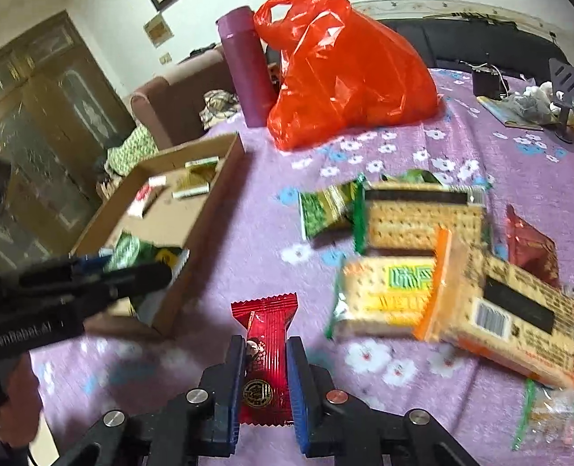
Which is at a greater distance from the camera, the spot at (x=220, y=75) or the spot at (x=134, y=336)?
The spot at (x=220, y=75)
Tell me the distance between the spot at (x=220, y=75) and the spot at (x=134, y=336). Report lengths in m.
1.609 m
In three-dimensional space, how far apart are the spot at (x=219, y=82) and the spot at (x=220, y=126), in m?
1.146 m
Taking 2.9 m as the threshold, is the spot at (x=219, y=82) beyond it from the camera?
No
